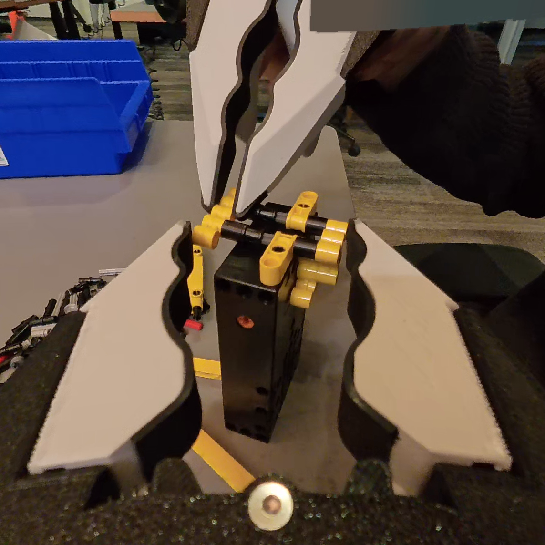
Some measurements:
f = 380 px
The distance from the camera to point [131, 109] is 0.446 metres.
Point [188, 176] is at a depth of 0.428 metres.
The 3D distance between point [465, 358] and point [340, 109] comes to 2.883 metres.
Ranking point [340, 109] and point [317, 503] by depth, the farther comes out as point [340, 109].
The distance of point [188, 176] from point [131, 109] is about 0.111 metres.
The distance of point [92, 56] from point [317, 503] is about 0.618 metres.
Point [166, 104] is more remote from the camera than point [92, 56] by 2.485 metres.
By my estimate, point [465, 358] is 0.080 metres from the camera.
